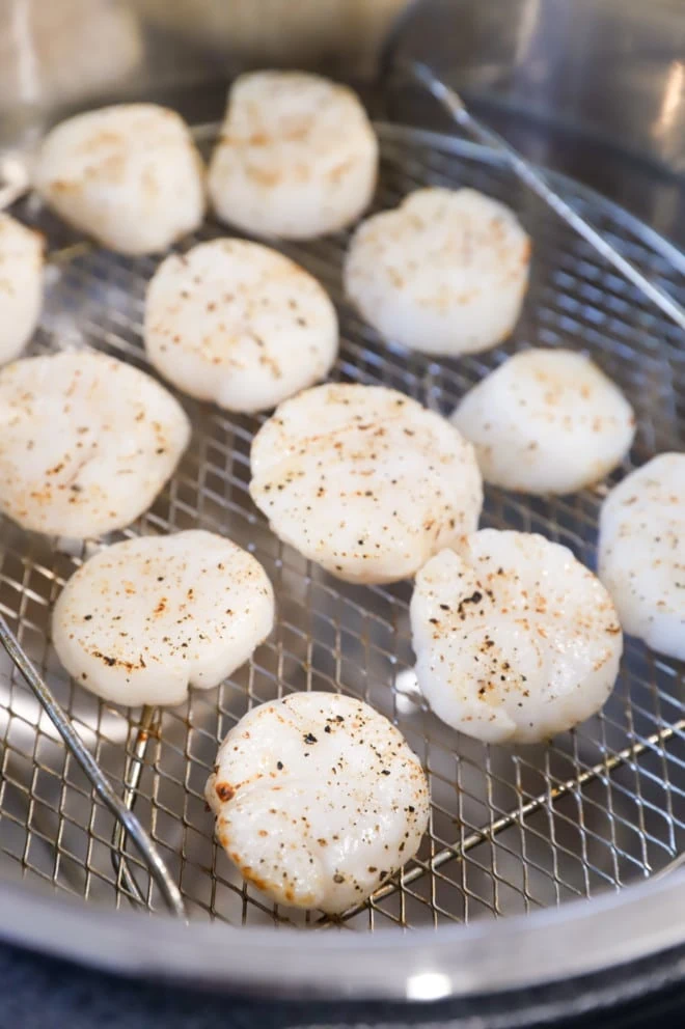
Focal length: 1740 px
The camera's distance to the scallop with black pepper seen at [364, 481] comes out to 285 mm.
The estimated distance from the surface at [379, 811] to the scallop with black pepper seen at [364, 481] is 57 mm.
Between the surface at [379, 811] and the surface at [155, 313], the greater distance from the camera belongs to the surface at [155, 313].
The camera sees the surface at [233, 365] at a depth of 300 mm.
Between the surface at [155, 313] and the surface at [257, 196], the distance is 37 mm.
In this image, the depth of the surface at [257, 196] is roughly 330 mm.
